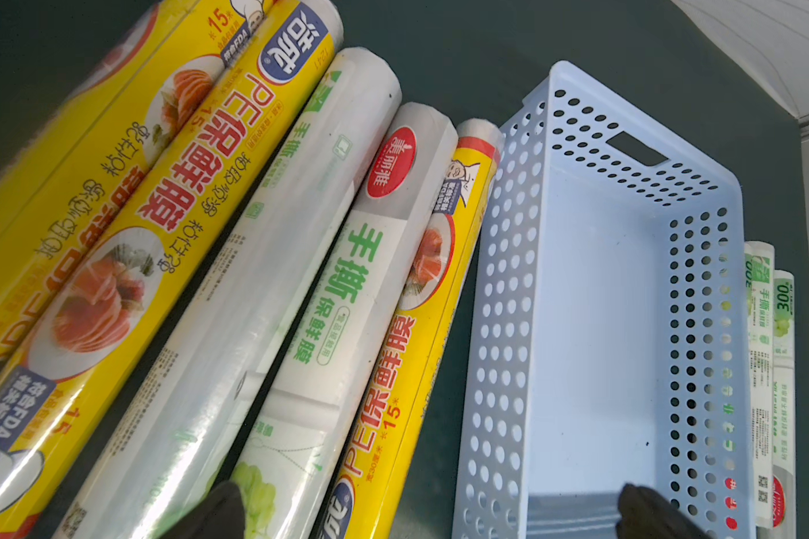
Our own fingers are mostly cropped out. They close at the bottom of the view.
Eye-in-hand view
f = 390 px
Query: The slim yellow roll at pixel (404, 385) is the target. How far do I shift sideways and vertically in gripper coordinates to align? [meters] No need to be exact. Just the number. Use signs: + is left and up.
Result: [0.02, -0.07]
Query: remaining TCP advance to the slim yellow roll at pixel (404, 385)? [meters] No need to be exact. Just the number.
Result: 0.12
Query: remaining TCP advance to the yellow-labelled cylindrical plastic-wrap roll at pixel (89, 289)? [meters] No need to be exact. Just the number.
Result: 0.09
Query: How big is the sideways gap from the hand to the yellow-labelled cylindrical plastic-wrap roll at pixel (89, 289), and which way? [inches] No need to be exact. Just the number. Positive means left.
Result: 6
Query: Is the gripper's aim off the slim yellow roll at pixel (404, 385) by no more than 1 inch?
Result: no
